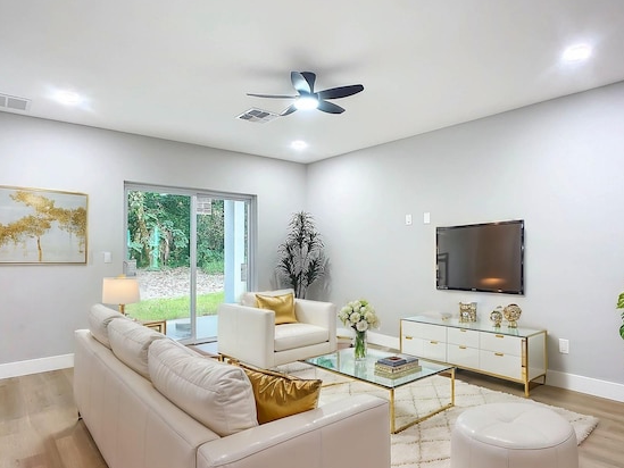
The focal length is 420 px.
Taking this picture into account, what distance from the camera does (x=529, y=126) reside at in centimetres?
420

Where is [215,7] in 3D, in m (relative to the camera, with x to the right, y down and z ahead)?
(-0.58, -1.35, 2.53)

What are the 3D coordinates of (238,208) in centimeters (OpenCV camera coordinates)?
(-110, -38, 618)

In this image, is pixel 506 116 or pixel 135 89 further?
pixel 506 116

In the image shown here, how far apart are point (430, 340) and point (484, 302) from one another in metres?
0.72

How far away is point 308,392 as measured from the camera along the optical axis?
5.33ft

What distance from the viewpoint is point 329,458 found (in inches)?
60.5

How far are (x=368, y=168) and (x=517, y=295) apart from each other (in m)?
2.57

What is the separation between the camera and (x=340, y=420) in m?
1.59

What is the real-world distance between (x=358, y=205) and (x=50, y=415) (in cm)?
428

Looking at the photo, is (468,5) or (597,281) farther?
(597,281)

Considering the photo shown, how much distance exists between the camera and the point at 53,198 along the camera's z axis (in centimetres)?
447

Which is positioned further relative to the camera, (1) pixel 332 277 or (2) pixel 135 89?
(1) pixel 332 277

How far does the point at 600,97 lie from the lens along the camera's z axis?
3742 mm

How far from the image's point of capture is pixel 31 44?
2934mm

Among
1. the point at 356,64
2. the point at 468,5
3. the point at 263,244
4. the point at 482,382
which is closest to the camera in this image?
the point at 468,5

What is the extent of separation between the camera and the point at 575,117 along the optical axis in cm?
389

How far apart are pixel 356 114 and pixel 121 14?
247cm

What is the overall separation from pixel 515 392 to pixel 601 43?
2.82 m

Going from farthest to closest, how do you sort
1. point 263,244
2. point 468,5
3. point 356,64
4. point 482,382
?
point 263,244 > point 482,382 > point 356,64 > point 468,5

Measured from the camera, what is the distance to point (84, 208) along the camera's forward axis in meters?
4.66

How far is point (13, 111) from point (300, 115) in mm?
2936

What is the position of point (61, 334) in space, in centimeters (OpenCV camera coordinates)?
(-272, 110, 445)
